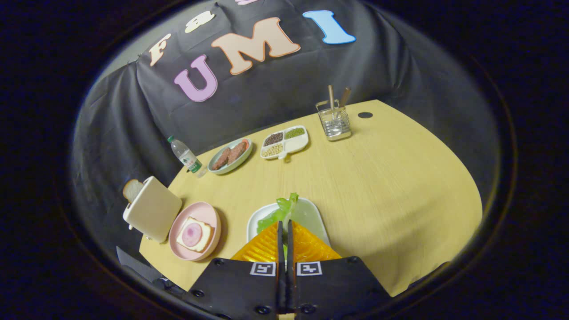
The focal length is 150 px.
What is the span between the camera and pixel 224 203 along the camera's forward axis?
1.201ft

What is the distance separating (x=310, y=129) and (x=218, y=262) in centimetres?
53.1

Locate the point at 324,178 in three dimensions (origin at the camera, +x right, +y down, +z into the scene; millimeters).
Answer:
(79, 32, 314)

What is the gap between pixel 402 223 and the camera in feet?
0.528

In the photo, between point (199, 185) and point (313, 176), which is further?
point (199, 185)

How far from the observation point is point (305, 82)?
23.42 inches

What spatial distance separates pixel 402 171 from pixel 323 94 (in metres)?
0.576

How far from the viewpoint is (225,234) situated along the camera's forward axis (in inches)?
10.82

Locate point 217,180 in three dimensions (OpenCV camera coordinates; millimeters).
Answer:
(-259, 61, 479)

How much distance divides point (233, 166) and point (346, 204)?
0.385m

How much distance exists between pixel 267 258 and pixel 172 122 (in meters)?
1.107

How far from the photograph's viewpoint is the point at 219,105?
0.695 metres

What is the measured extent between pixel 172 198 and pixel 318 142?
55.2 centimetres

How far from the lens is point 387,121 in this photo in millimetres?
391

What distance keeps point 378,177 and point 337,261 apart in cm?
24.7

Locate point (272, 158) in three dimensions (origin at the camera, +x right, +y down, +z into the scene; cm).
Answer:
(-5.2, -2.8, 44.4)

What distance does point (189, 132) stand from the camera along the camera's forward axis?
0.796m

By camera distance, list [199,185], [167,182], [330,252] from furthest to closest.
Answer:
[167,182], [199,185], [330,252]

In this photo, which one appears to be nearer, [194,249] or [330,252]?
[330,252]

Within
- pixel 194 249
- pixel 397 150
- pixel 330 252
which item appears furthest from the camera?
pixel 397 150

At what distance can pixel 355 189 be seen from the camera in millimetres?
259

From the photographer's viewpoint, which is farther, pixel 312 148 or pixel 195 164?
pixel 195 164

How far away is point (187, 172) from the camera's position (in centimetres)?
68.6
